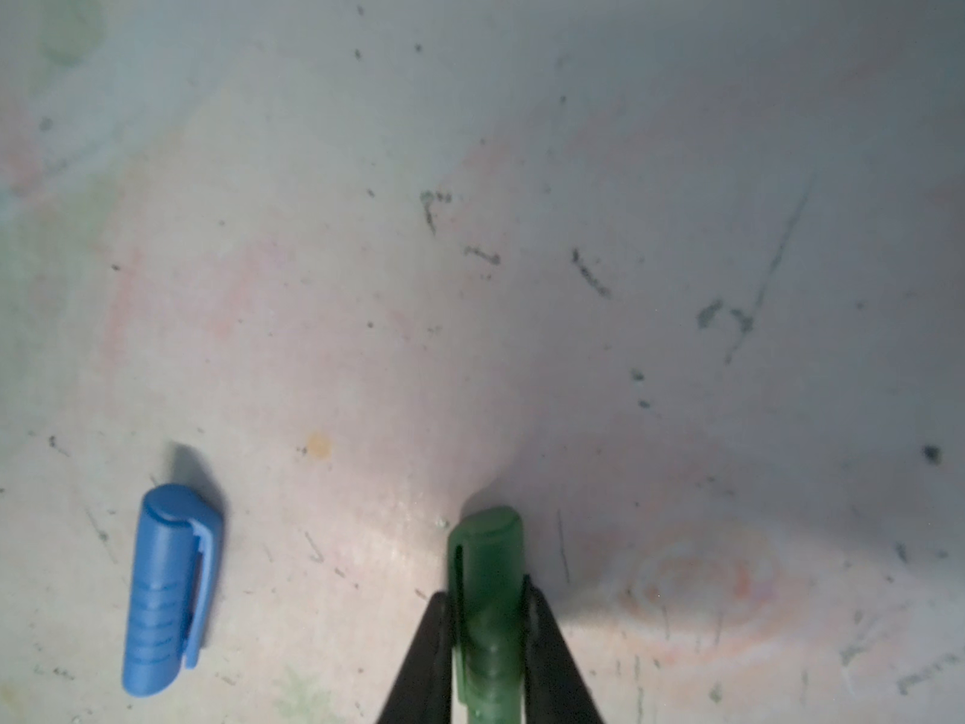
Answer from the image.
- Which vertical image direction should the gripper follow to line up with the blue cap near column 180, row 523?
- up
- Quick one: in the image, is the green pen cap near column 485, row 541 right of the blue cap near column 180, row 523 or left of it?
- right
